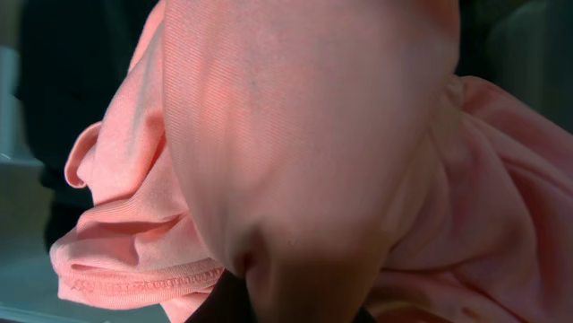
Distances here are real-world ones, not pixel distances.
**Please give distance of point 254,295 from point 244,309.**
0.5 centimeters

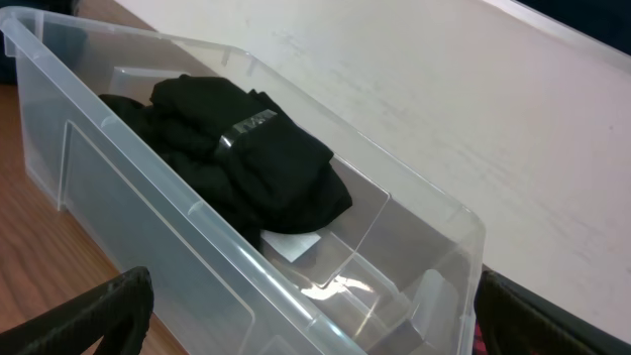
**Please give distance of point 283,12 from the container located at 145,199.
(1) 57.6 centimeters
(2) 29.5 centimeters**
1

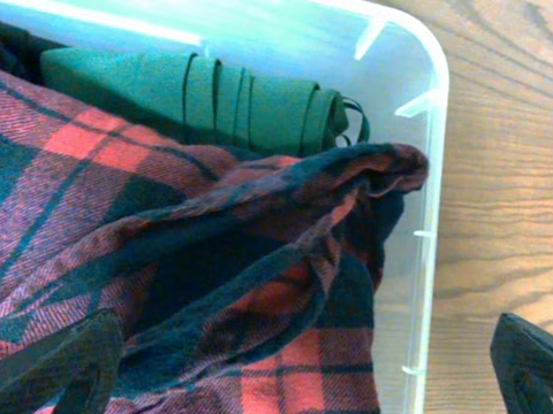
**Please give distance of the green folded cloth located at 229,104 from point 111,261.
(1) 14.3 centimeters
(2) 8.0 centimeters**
2

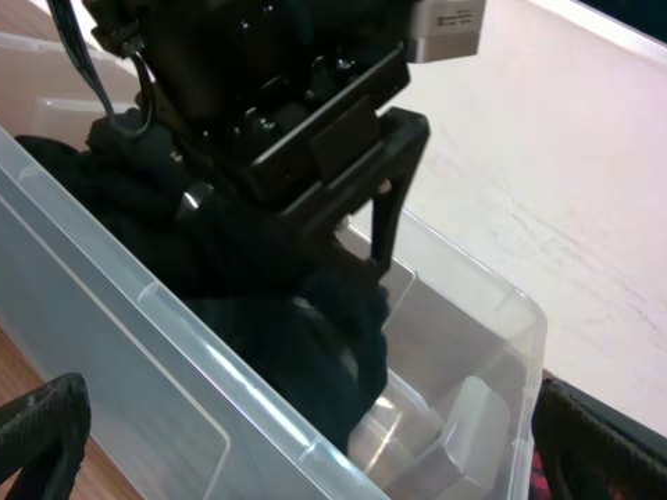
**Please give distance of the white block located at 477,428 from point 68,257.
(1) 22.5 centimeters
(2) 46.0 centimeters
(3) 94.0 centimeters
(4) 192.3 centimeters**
1

